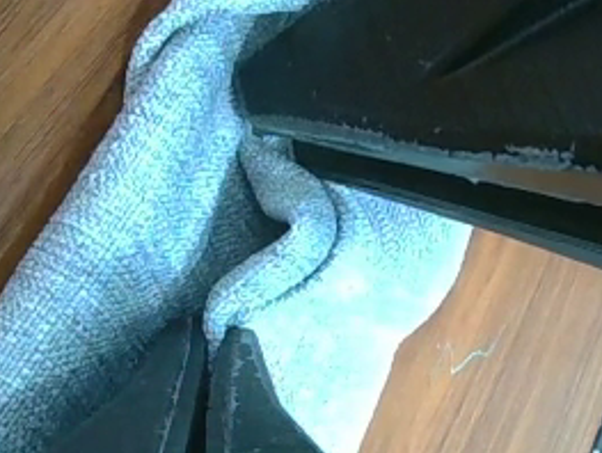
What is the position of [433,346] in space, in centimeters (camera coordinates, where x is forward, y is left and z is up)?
(24.8, -3.6, -3.3)

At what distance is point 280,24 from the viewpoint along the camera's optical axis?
0.478ft

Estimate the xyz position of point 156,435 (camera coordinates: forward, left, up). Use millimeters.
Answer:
(94, 15, -22)

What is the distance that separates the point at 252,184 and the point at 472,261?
0.126 m

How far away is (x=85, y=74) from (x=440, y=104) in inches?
2.03

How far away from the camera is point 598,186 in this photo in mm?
102

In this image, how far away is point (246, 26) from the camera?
141 millimetres

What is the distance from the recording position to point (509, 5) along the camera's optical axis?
117 millimetres

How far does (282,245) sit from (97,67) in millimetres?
41

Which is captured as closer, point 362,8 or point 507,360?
point 362,8

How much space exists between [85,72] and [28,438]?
5.3 cm

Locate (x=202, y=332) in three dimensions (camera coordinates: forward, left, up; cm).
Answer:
(13.6, 1.5, -1.6)

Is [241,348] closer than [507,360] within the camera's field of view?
Yes

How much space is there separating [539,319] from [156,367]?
225mm

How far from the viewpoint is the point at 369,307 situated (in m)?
0.170

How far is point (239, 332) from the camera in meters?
0.137

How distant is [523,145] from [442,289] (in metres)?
0.082

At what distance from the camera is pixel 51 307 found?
12.1cm

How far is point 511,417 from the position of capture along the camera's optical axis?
0.311 metres

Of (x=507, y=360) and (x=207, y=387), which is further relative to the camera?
(x=507, y=360)

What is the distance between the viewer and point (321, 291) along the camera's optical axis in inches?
5.94
